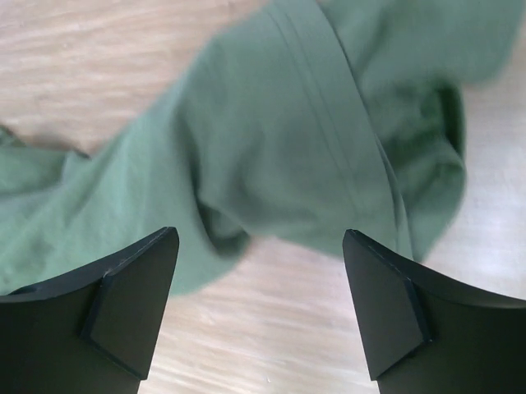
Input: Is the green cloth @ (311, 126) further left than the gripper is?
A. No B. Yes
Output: A. No
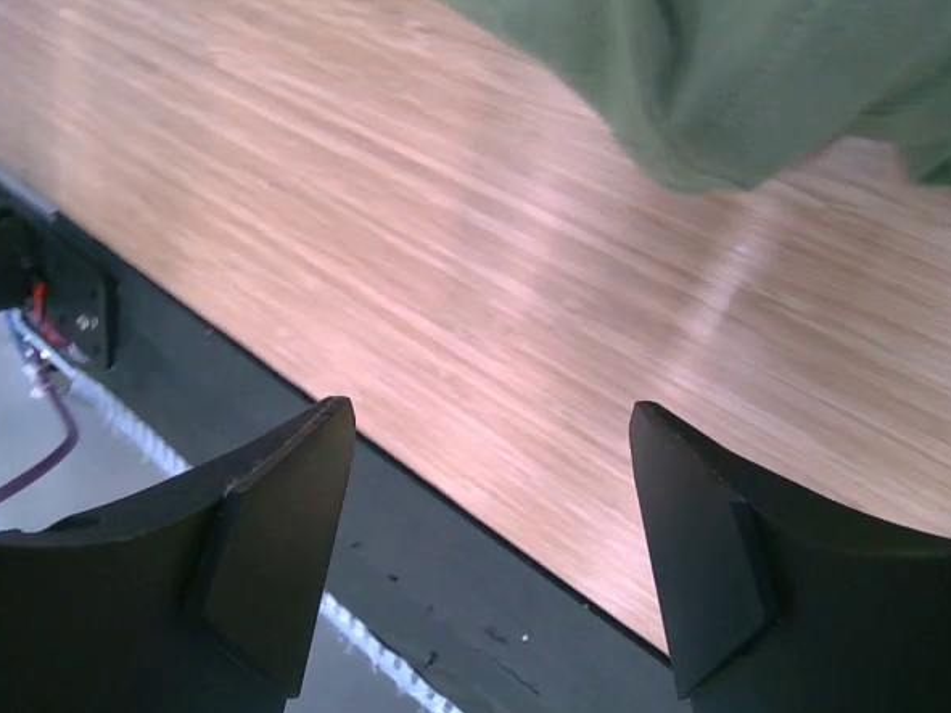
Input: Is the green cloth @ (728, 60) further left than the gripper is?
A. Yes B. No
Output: B. No
